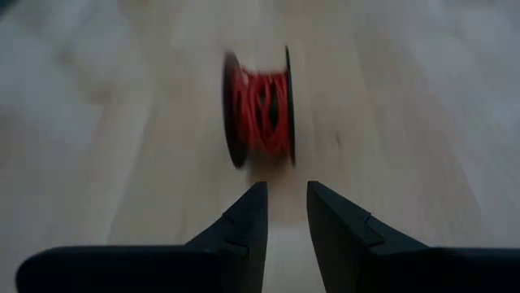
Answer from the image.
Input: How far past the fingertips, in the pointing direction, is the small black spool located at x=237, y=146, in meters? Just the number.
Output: 0.046
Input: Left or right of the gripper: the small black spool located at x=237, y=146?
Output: left
